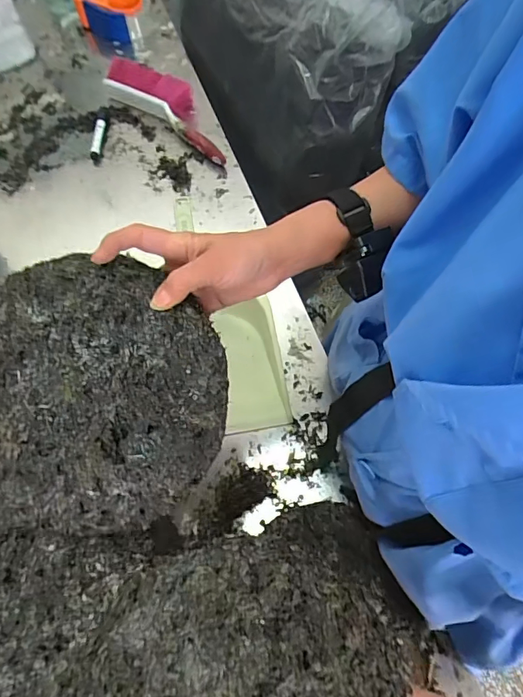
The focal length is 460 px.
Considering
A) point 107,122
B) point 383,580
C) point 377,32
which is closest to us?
point 383,580

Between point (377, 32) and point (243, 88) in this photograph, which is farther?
point (243, 88)

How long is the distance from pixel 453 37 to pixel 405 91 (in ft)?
0.17

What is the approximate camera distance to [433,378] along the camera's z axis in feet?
0.86

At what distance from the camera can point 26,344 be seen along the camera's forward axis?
32.7cm

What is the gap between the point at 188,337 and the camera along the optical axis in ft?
1.17

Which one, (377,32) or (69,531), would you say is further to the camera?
(377,32)

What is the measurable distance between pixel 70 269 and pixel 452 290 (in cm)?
25.9

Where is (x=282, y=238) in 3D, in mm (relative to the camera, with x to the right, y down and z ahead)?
(17, -89, 369)

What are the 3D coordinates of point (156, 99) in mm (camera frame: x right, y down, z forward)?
(-201, -478, 877)

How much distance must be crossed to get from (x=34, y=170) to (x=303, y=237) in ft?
2.34

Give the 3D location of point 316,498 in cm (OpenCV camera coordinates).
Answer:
(7.2, 19.6, 59.7)

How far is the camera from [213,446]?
352 mm

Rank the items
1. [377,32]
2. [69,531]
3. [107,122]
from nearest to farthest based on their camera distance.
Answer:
[69,531]
[377,32]
[107,122]

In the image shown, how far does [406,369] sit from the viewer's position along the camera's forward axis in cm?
28.0

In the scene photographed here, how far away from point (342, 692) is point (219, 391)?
205 millimetres

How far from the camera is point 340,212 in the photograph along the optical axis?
378 mm

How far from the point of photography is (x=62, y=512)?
0.34 m

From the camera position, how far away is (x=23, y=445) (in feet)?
1.08

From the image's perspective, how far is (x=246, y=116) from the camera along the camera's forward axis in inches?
42.58

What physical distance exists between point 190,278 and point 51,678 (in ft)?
1.10

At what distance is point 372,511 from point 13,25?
3.762 feet

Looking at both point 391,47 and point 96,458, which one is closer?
point 96,458
